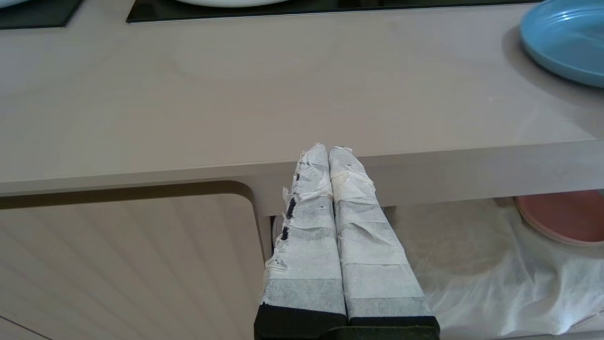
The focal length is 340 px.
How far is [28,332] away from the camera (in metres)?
0.529

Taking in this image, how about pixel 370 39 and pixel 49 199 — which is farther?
pixel 370 39

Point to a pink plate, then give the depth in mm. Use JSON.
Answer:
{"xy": [567, 217], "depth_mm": 743}

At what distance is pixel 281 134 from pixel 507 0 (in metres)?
0.406

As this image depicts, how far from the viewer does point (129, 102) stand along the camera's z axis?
14.58 inches

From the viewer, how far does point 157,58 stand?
42.0cm

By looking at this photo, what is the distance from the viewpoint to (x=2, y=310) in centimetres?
47.3

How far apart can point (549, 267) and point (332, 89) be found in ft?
2.102

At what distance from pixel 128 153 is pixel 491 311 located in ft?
2.499

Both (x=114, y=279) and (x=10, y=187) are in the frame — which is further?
(x=114, y=279)

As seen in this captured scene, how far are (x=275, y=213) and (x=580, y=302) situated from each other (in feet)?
2.485

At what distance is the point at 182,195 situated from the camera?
12.98 inches

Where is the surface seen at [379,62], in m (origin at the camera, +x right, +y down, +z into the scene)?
(0.092, -0.126, 0.406)

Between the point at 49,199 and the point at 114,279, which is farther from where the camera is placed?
the point at 114,279

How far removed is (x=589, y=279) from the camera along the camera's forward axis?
694mm

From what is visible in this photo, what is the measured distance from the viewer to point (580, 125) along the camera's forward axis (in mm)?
336

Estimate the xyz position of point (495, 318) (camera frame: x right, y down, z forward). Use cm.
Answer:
(42.0, 32.1, 73.1)

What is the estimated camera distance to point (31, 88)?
0.391 metres
